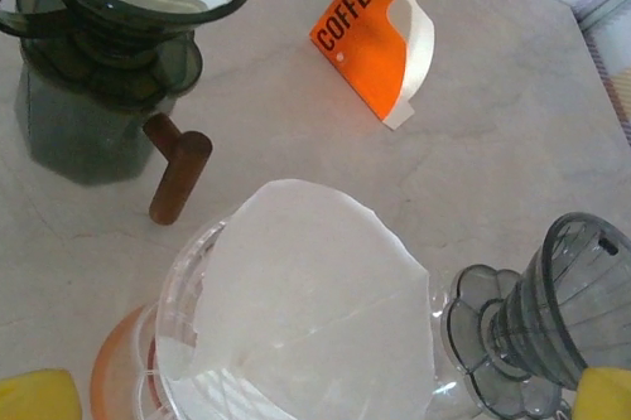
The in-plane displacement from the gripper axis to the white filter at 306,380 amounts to 7 mm to the left and 84 mm down.
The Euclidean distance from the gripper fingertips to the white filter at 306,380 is 121 mm.
